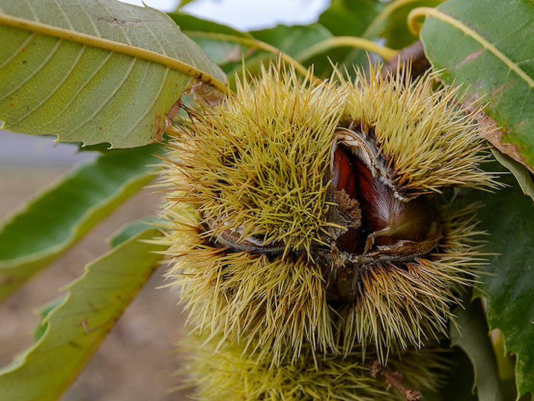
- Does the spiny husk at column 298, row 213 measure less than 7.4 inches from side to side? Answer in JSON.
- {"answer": true}
